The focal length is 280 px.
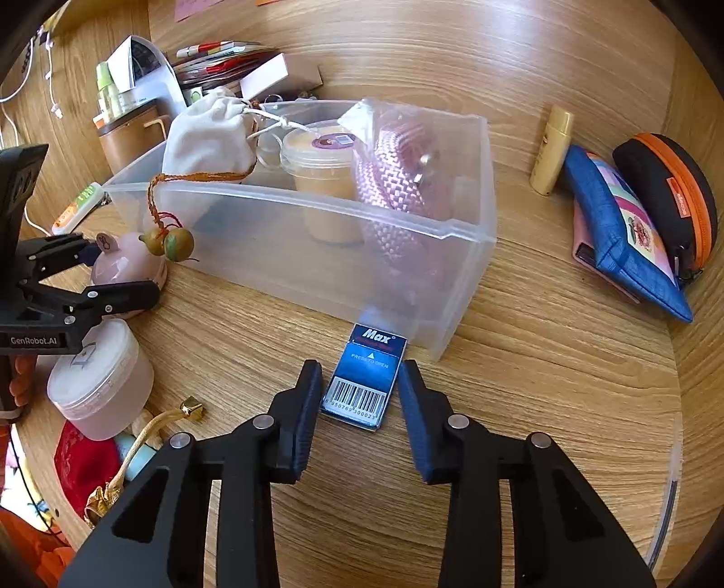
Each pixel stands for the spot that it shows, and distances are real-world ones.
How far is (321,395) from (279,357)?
0.127 feet

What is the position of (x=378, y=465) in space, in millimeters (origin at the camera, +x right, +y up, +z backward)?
(9, -70, -104)

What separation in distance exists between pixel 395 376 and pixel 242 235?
0.095 metres

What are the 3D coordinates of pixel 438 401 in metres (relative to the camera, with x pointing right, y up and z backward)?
(0.028, -0.035, -0.089)

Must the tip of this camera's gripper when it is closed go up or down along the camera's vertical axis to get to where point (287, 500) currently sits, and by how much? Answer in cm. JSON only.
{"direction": "down", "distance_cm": 4.8}

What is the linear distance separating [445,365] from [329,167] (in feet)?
0.377

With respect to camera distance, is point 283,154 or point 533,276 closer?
point 283,154

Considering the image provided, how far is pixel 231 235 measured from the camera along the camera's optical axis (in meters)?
0.122

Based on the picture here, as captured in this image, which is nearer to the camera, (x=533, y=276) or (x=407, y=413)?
(x=407, y=413)

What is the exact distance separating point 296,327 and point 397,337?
0.054 m

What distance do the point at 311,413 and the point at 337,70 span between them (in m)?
0.368

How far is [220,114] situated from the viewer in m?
0.133

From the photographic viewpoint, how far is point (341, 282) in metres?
0.120

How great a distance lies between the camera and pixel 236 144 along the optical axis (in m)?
0.144

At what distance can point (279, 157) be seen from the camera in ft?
0.524

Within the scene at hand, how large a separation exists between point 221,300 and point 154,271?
5.8 cm

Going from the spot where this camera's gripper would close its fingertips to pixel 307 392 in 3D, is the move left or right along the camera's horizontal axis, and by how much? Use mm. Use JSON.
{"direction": "left", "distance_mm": 19}

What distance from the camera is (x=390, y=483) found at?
0.323ft

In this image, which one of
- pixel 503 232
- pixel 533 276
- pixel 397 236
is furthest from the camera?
pixel 503 232

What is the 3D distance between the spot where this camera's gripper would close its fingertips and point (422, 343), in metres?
0.034

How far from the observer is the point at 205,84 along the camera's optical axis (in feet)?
0.712

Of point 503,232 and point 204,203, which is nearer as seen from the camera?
point 204,203

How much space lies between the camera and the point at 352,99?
288 millimetres

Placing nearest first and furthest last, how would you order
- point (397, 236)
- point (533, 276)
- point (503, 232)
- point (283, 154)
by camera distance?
point (397, 236) < point (283, 154) < point (533, 276) < point (503, 232)

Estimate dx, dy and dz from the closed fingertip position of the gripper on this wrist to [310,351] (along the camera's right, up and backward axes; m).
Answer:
(-0.025, 0.011, -0.010)

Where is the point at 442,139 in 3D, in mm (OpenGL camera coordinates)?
(67, 128, -188)

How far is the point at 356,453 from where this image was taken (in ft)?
0.353
